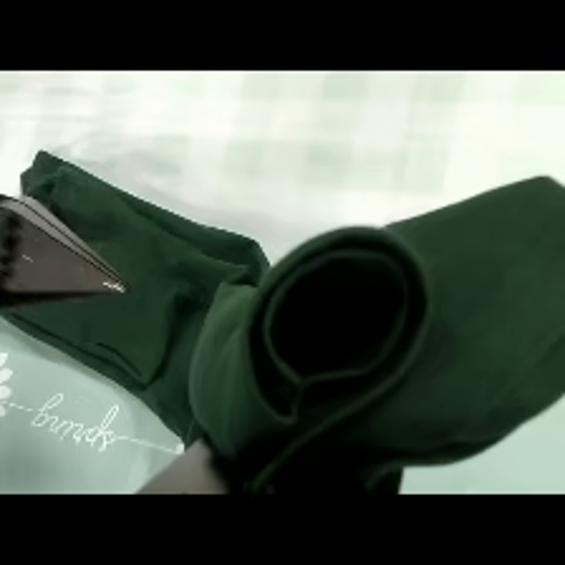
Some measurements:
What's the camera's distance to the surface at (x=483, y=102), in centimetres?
45.3
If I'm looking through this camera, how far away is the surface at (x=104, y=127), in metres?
0.591
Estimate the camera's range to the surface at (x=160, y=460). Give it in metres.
0.483
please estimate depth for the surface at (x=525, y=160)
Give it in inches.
17.0
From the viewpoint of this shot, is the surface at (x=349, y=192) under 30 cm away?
No.
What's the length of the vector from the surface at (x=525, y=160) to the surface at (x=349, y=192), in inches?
5.2
